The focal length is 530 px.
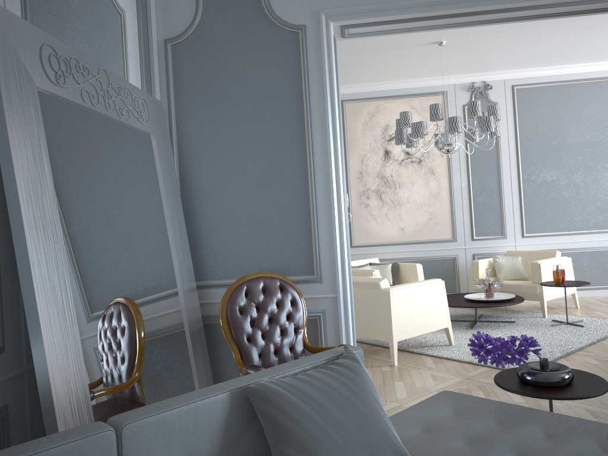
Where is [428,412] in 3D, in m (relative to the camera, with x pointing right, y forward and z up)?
(0.45, 1.89, -0.69)

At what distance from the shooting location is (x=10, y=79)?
5.19 ft

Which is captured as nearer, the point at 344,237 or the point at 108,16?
the point at 108,16

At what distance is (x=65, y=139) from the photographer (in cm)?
186

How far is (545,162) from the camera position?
20.7 feet

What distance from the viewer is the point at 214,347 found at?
299cm

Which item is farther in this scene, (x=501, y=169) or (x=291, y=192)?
(x=501, y=169)

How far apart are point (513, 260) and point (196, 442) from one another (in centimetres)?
521

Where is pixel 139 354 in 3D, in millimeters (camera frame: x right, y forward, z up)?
(-665, 2123, -546)

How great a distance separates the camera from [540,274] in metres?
5.18

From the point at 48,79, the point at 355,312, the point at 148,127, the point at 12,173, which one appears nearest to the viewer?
the point at 12,173

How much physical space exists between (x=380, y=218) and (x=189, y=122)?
3875 mm

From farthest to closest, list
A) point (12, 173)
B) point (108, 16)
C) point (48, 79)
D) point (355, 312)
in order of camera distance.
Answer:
point (355, 312) → point (108, 16) → point (48, 79) → point (12, 173)

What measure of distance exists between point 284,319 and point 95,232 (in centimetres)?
112

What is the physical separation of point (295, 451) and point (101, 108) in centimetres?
159

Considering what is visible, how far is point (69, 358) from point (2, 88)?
2.73ft

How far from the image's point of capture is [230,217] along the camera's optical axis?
9.80ft

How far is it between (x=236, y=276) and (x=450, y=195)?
4110 millimetres

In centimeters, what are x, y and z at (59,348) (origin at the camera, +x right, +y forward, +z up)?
(-73, 158, -39)

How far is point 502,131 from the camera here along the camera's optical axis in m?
6.35

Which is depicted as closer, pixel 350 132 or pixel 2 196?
pixel 2 196

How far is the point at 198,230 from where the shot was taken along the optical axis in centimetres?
301

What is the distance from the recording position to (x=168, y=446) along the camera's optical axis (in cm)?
117
